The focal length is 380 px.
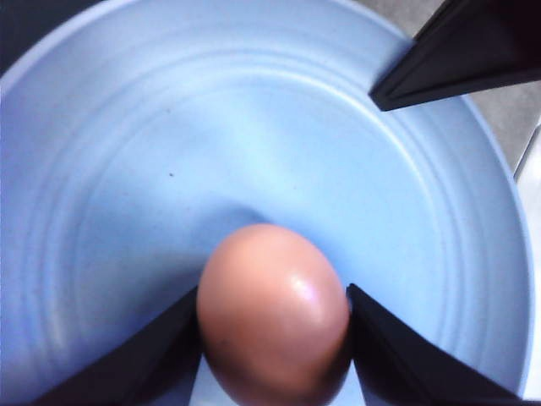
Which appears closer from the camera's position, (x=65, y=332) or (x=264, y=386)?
(x=264, y=386)

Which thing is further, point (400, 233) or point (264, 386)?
point (400, 233)

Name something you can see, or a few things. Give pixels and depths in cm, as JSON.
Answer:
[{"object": "egg", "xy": [272, 309], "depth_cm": 9.2}]

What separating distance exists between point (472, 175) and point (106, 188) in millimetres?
140

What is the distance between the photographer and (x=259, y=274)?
0.313ft

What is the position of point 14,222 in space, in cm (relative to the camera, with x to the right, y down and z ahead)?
(-7.5, 0.5, 10.8)

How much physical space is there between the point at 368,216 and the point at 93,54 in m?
0.110

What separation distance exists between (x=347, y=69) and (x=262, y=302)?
9.7 cm

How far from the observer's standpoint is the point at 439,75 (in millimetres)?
135

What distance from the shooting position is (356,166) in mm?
155

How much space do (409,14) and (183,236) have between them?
0.281 metres

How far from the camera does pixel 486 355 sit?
0.492ft

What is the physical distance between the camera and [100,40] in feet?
0.368

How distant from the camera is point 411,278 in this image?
0.510ft

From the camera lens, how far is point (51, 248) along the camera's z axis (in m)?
0.114

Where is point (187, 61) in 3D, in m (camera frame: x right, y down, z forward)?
(-0.031, -0.047, 0.129)

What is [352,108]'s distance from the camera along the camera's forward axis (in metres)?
0.154

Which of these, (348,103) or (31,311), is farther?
(348,103)
